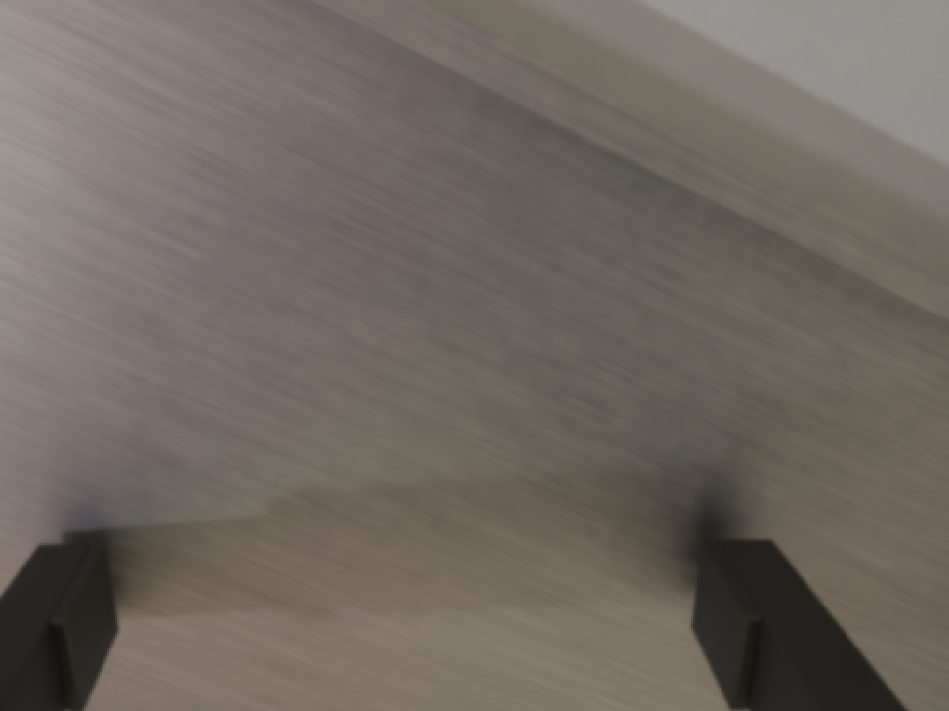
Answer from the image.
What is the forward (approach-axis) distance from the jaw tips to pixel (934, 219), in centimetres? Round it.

1 cm

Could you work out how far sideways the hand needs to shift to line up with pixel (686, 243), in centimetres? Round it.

right by 4 cm

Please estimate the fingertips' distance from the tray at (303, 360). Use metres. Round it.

0.04 m

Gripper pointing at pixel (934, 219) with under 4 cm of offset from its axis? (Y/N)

N

